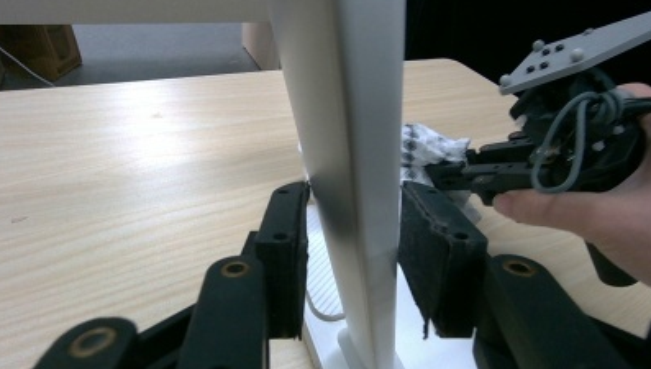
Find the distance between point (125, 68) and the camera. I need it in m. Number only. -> 1.758
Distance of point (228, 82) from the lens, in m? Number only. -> 0.457
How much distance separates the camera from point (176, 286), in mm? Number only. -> 234
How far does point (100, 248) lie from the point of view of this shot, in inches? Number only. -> 9.7
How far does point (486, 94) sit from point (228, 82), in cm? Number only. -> 37.9
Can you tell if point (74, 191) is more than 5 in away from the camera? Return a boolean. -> true
